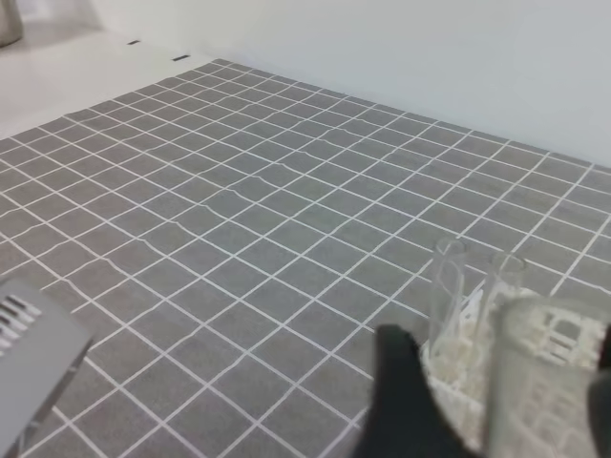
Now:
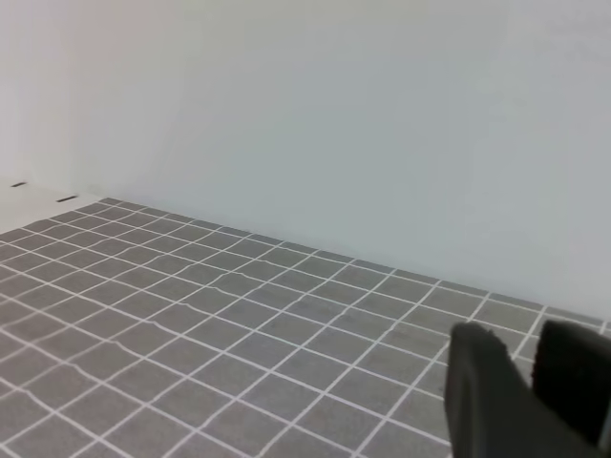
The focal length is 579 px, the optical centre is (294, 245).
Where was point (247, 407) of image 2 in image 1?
[361, 224]
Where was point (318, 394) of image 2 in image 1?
[411, 218]
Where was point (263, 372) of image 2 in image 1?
[370, 202]
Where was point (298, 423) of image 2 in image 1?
[397, 234]
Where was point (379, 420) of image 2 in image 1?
[456, 236]
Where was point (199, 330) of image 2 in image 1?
[317, 171]
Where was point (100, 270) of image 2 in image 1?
[230, 122]
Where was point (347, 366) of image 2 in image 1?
[432, 201]
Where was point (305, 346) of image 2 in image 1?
[400, 186]
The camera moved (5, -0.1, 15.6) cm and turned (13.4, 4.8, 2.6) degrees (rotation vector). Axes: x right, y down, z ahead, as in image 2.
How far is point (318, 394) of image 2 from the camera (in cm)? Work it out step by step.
In image 1: (411, 218)
Lens distortion: small
Corrected for the turn = (411, 218) rotated by (-13.4, -4.8, -2.6) degrees = (364, 350)
Disparity in x = 364 − 318 = 46 px
Pixels from centre = 364 − 294 = 70 px
Depth = (focal length × move right − pixels from centre × move ahead) / disparity = (579 × 5 − 70 × 15.6) / 46 = (2895 − 1092) / 46 = 1803 / 46 = 39.2 cm
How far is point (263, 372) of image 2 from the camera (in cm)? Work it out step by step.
In image 1: (370, 202)
Lens distortion: small
Corrected for the turn = (370, 202) rotated by (-13.4, -4.8, -2.6) degrees = (322, 336)
Disparity in x = 322 − 263 = 59 px
Pixels from centre = 322 − 294 = 28 px
Depth = (focal length × move right − pixels from centre × move ahead) / disparity = (579 × 5 − 28 × 15.6) / 59 = (2895 − 436.8) / 59 = 2458.2 / 59 = 41.7 cm
